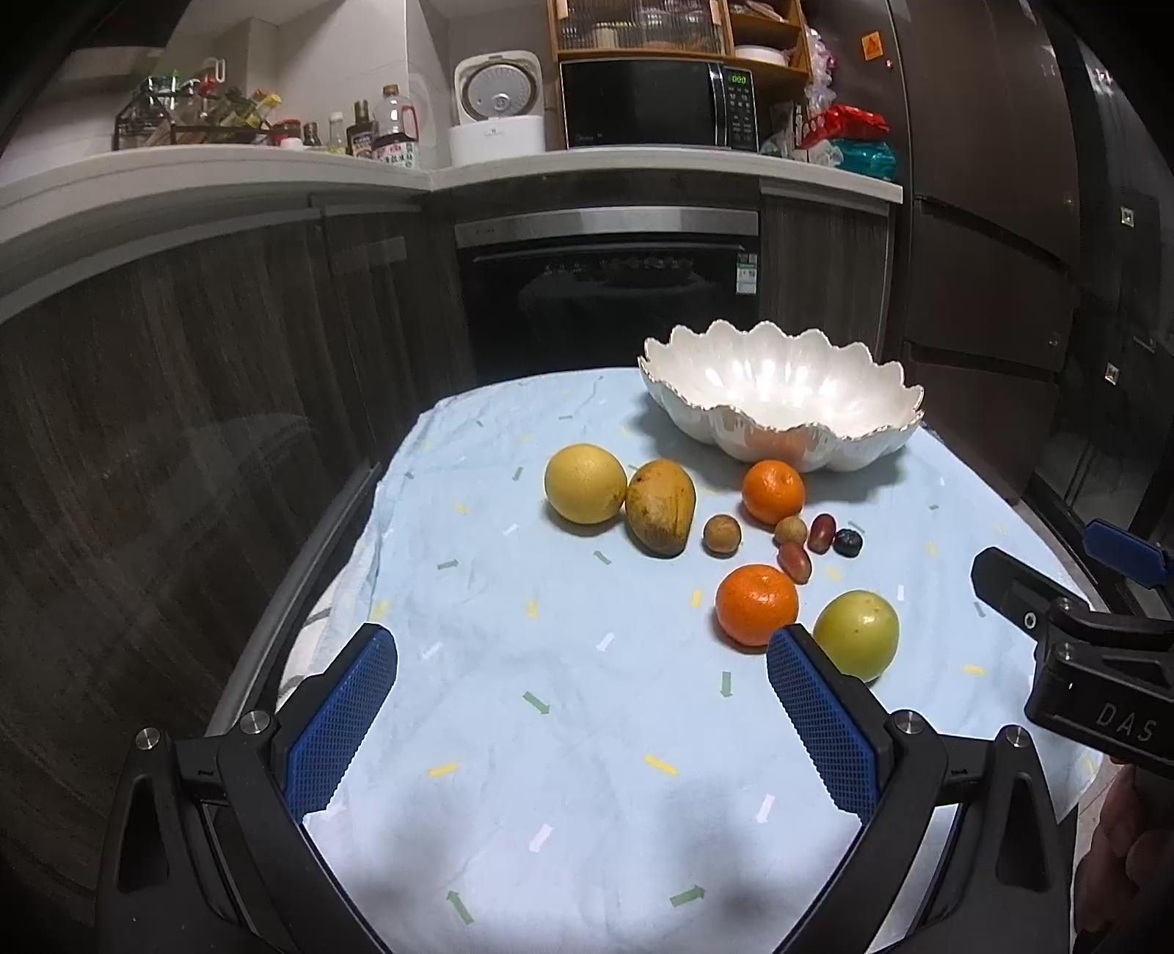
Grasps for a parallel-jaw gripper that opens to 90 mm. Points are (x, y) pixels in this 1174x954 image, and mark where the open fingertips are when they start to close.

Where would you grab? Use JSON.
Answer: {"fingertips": [[595, 526], [631, 472]]}

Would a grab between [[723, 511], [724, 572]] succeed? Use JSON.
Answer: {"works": true}

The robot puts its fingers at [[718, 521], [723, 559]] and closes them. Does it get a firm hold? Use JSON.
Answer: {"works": true}

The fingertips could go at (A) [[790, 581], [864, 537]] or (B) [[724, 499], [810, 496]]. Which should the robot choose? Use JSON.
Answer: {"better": "B", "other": "slips"}

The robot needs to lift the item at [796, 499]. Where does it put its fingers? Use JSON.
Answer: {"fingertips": [[736, 514], [810, 502]]}

